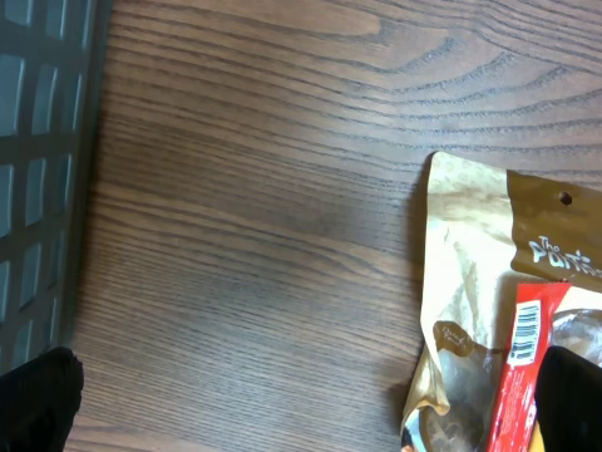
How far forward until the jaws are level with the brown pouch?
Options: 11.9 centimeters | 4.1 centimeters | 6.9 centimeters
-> 11.9 centimeters
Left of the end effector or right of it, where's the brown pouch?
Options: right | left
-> right
